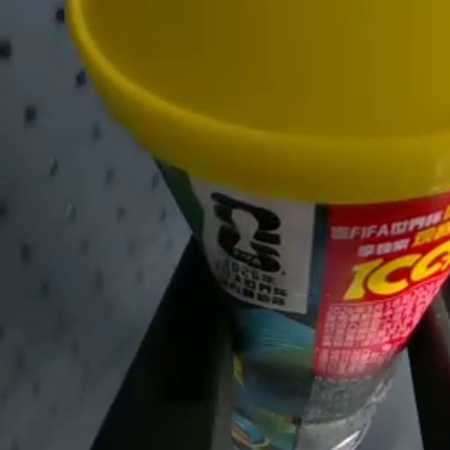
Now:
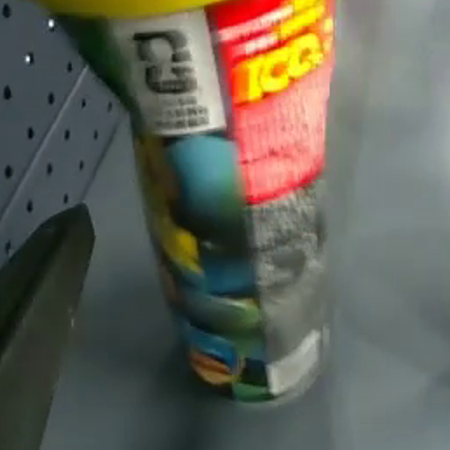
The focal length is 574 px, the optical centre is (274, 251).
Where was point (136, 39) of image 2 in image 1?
moved
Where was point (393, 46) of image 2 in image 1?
out of view
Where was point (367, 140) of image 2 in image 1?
out of view
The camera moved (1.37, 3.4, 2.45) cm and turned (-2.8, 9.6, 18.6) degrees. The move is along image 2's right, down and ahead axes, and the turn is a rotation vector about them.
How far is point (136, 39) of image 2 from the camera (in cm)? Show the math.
Match in image 1: it moved, so can't triangulate
Depth by eye ~ 9.5 cm
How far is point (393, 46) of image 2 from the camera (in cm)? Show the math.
Match in image 1: out of view, so can't triangulate
Depth by eye ~ 38.7 cm
